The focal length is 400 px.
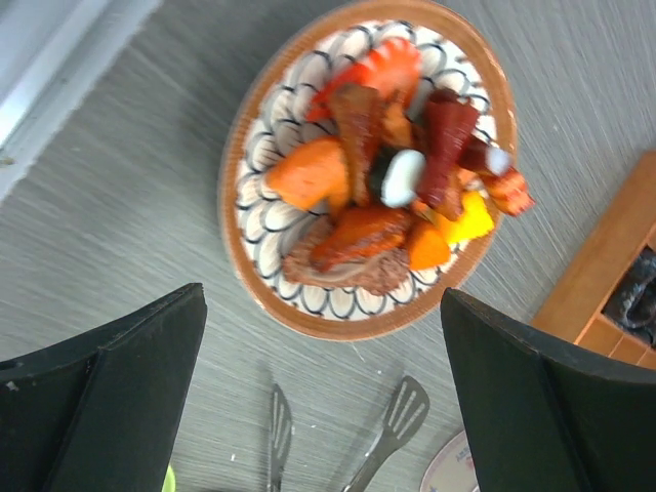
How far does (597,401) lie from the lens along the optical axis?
0.064 m

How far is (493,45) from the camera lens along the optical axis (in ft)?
0.921

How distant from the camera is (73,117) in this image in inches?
7.46

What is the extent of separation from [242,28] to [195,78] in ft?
0.117

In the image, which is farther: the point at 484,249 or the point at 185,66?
the point at 484,249

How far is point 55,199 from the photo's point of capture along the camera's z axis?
198 mm

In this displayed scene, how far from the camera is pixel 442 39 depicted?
0.228 metres

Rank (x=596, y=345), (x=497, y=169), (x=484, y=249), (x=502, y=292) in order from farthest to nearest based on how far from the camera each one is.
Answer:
(x=596, y=345)
(x=502, y=292)
(x=484, y=249)
(x=497, y=169)

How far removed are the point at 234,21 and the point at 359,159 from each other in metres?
0.095

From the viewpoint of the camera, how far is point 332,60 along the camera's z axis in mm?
212

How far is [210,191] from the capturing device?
23.1cm

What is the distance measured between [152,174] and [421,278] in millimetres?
192

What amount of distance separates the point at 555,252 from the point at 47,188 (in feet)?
1.399

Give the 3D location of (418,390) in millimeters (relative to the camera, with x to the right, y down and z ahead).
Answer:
(87, 138, 389)

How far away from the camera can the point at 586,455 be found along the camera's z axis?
0.068m

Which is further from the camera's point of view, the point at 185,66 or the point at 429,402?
the point at 429,402

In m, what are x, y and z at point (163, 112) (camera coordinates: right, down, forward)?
(-0.085, -0.070, 0.206)

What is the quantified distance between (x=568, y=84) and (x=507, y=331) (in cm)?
31.5

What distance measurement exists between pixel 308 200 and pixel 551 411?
17.1 centimetres

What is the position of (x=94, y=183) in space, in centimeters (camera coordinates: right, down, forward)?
(-11.9, -3.3, 20.3)

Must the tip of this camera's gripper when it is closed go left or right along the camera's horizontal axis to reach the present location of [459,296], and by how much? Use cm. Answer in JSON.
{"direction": "right", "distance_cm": 4.5}

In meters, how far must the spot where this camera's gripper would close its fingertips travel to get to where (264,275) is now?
0.093

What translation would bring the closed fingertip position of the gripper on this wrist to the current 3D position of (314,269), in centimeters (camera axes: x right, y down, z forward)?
(-0.6, -0.5, 8.7)

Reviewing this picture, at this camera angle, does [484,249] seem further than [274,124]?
Yes

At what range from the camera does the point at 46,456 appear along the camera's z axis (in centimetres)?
6.7

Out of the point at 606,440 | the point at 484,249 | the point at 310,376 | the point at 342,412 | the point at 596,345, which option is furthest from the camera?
the point at 596,345

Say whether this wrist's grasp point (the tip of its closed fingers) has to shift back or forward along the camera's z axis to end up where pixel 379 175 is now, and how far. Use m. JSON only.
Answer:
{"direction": "forward", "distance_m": 0.068}
